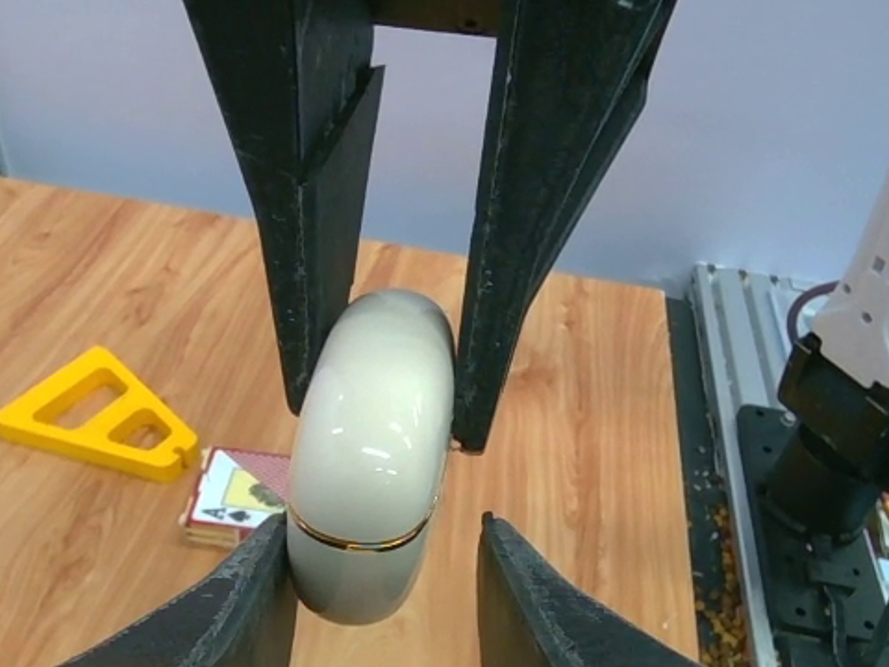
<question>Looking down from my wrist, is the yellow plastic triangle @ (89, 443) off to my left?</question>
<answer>yes</answer>
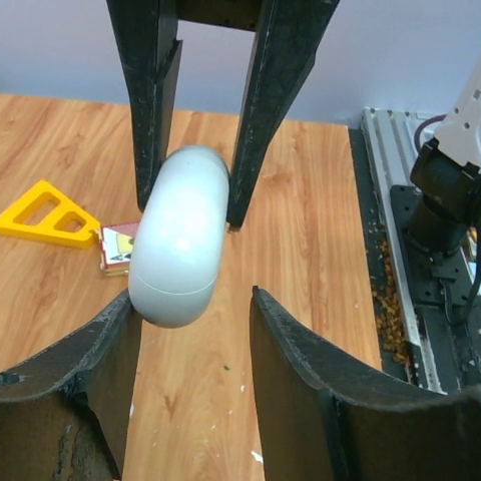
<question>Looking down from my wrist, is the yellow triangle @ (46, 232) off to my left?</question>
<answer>yes</answer>
